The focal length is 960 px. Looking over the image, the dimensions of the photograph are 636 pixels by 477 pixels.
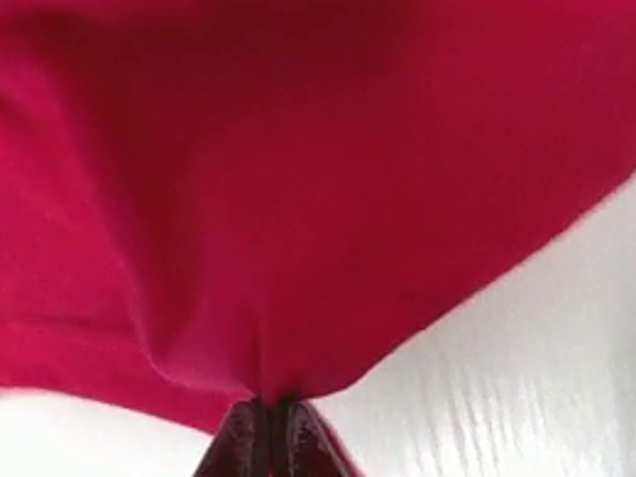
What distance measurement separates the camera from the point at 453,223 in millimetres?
204

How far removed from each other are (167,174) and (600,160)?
0.296 feet

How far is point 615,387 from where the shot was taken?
0.22 metres

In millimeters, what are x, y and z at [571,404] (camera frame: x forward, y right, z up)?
(226, 60, -39)

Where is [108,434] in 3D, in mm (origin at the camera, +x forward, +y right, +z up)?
(255, -57, -53)

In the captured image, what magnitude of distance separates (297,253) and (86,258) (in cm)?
5.0

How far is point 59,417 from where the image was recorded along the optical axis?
255 mm

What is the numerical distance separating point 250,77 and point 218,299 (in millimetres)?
49

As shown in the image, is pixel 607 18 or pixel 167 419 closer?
pixel 607 18

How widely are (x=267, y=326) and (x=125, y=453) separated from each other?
2.90 inches

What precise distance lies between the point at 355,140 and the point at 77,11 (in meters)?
0.06

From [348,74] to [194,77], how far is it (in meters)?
0.03

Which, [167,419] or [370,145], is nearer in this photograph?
[370,145]

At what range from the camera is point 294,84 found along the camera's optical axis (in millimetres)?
199

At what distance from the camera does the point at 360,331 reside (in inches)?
8.46

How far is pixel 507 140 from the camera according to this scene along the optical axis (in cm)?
19.5

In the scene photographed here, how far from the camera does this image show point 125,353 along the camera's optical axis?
0.761ft

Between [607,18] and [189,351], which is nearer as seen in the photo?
[607,18]

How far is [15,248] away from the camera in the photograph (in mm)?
223

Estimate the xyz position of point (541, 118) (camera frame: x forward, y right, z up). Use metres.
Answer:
(0.192, 0.044, 0.023)

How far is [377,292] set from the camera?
8.35 inches
